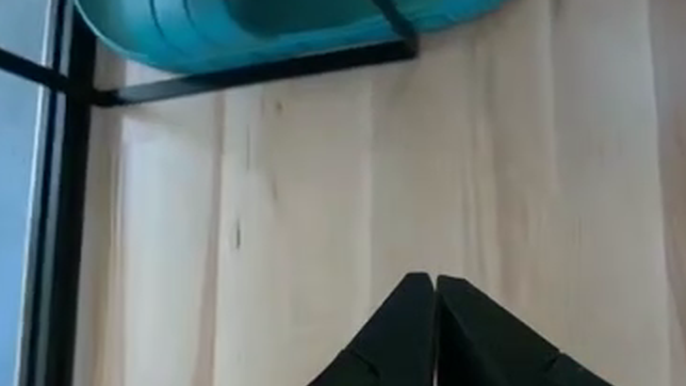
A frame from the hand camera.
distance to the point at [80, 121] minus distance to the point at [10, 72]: 5.6 cm
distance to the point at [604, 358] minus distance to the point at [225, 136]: -9.2 cm
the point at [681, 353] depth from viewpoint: 24.4 cm
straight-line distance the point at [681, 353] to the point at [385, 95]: 18.1 cm
